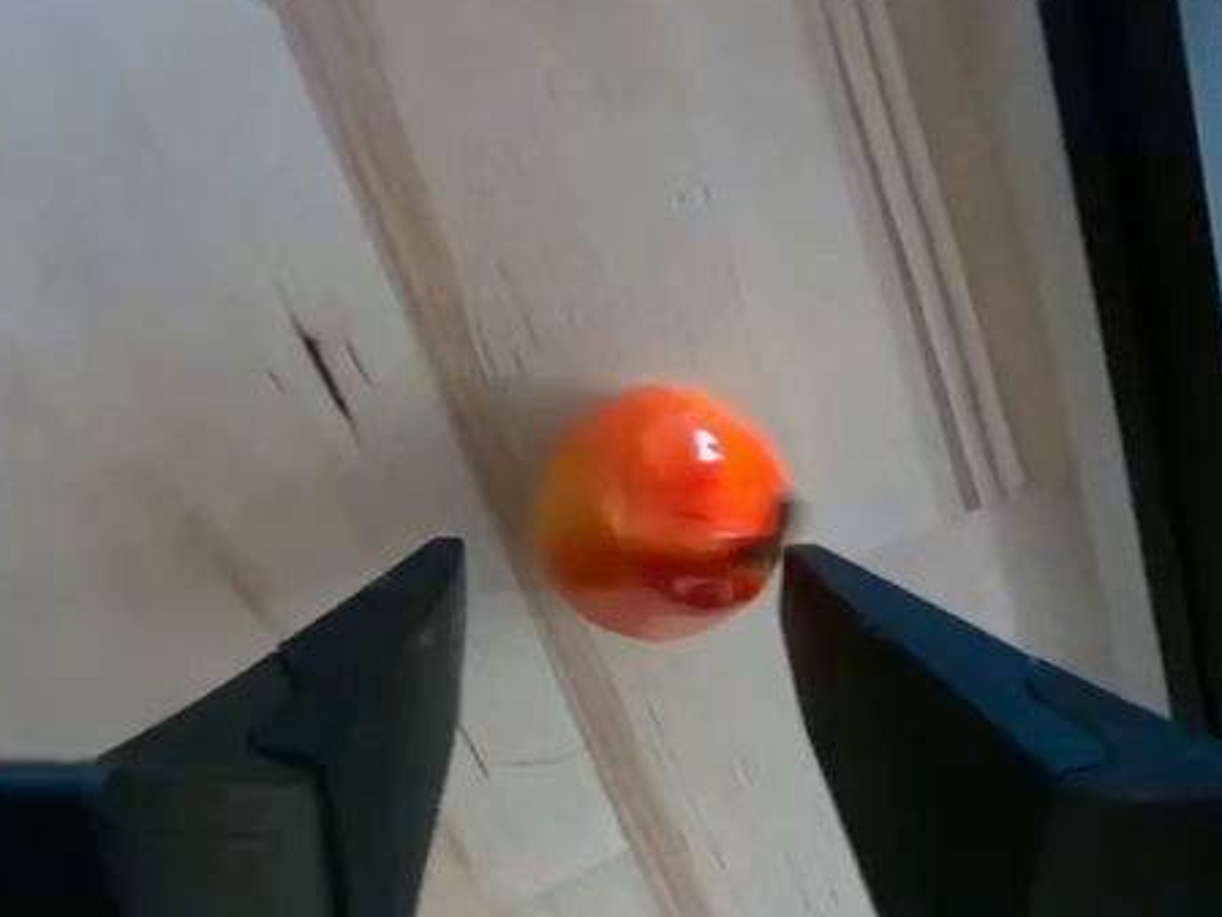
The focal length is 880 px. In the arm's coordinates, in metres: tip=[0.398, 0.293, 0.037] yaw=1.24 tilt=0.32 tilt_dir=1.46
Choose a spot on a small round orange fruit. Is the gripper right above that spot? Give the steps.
Small round orange fruit: at (657, 507)
Where the gripper would land: (620, 588)
Gap right in the picture ≈ 0.004 m
Gap up in the picture ≈ 0.011 m
Picture right, in the arm's axes = (cos(yaw), sin(yaw)) = (cos(1.24), sin(1.24)) = (0.325, 0.946)
Picture up, in the arm's axes = (-sin(yaw), cos(yaw)) = (-0.946, 0.325)
Move = gap right * picture right + gap up * picture up = 0.004 * (0.325, 0.946) + 0.011 * (-0.946, 0.325) = (-0.009, 0.007) m
Target = tip + move = (0.398, 0.293) + (-0.009, 0.007) = (0.389, 0.300) m
Distance to move = sqrt((-0.009)^2 + 0.007^2) = 0.011 m
Lined up (within 0.02 m)? 0.011 < 0.02, so yes
